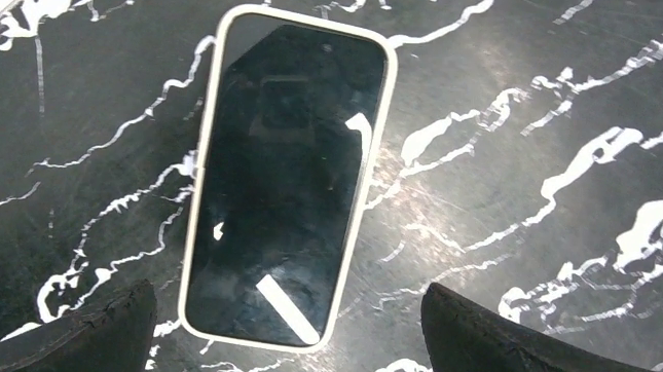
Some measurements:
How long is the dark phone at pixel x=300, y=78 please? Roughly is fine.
146 mm
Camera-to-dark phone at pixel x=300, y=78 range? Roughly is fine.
185 mm
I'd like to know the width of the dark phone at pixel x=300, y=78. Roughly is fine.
72 mm
